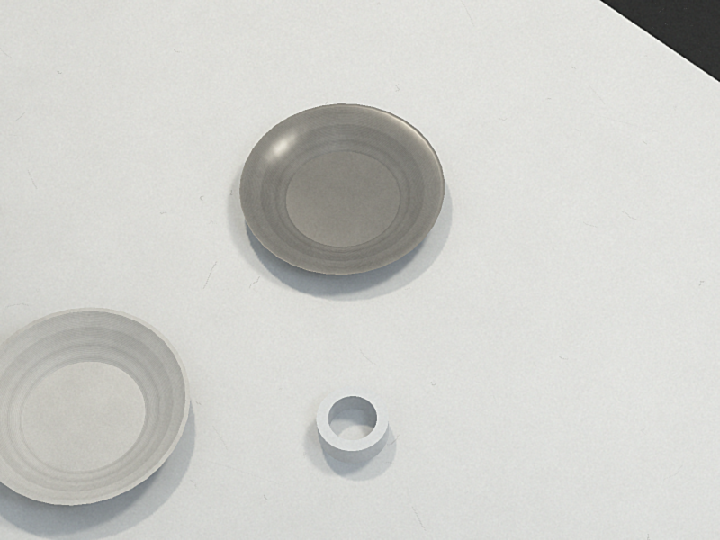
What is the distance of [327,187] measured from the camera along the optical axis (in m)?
1.231

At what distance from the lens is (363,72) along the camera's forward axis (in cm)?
128.8

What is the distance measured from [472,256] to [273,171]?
15.6 cm

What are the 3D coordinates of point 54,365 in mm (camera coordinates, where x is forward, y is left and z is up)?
(1161, 206, -65)

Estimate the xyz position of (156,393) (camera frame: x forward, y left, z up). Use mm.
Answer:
(1144, 135, -82)

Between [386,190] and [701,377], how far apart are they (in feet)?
0.845

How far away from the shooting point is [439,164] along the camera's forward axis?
1.220 m

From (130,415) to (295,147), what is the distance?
235 millimetres

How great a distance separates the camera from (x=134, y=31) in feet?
4.315

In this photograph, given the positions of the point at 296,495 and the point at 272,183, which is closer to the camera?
the point at 296,495

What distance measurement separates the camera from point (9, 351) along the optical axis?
1152 mm

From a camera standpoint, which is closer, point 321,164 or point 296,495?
point 296,495

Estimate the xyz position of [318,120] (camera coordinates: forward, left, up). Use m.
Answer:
(1.247, 0.030, 0.108)

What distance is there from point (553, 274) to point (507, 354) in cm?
7.1

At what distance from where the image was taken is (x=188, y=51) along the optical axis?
1303mm

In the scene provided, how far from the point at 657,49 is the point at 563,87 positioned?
3.13 inches

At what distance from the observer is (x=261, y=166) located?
122.9cm

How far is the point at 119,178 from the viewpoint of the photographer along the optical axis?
124.5 centimetres

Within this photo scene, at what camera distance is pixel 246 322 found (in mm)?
1180

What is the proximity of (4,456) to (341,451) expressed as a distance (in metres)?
0.218
